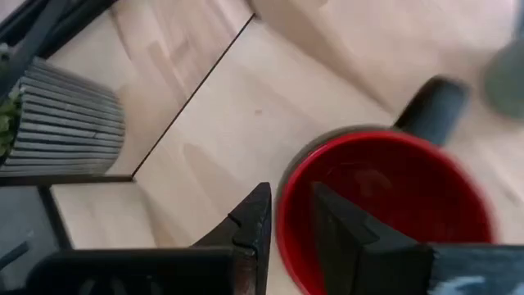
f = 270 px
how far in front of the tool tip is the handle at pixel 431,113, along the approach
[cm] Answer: 3.0 centimetres
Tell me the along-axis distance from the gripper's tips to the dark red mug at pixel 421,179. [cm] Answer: 2.1 centimetres
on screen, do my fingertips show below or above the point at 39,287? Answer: above
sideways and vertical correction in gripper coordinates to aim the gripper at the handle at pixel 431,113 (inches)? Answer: right: 2.7 inches; up: 1.0 inches
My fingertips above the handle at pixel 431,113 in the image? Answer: no
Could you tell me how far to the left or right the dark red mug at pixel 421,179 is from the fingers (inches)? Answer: right: 2.6 inches
